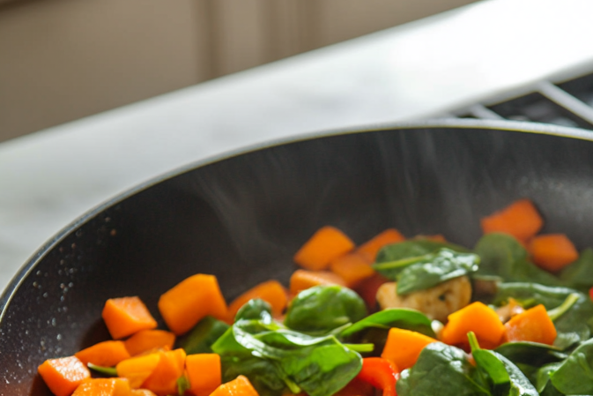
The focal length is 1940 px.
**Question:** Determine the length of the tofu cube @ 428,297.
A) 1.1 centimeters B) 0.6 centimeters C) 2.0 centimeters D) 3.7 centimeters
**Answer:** D) 3.7 centimeters

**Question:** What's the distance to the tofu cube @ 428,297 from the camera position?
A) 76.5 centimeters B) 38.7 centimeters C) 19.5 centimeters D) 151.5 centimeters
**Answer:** A) 76.5 centimeters

